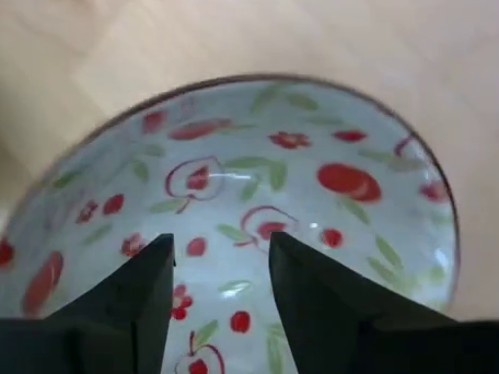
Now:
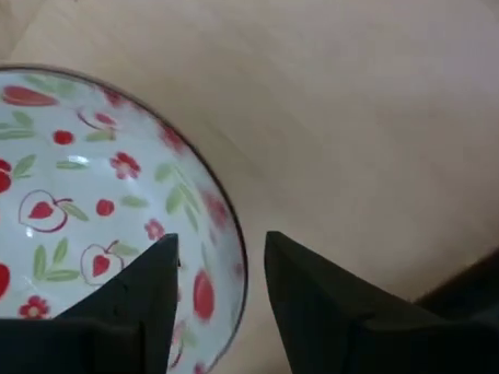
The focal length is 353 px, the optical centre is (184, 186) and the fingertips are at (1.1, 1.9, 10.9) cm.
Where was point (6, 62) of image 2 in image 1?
[83, 60]
